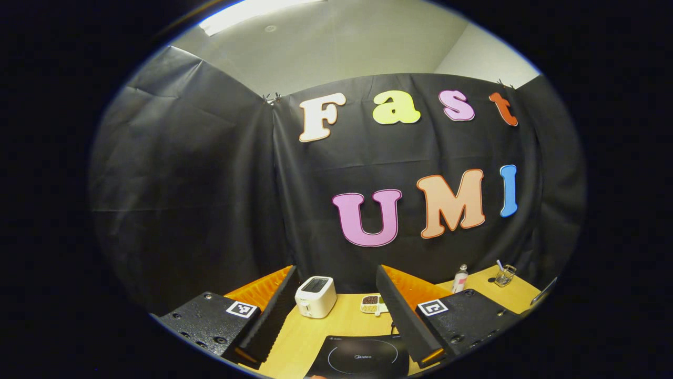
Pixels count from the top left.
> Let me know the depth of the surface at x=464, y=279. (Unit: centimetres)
The depth is 46.3 cm.
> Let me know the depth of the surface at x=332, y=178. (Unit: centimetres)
The depth is 76.7 cm.
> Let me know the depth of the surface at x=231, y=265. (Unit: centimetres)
The depth is 47.8 cm.
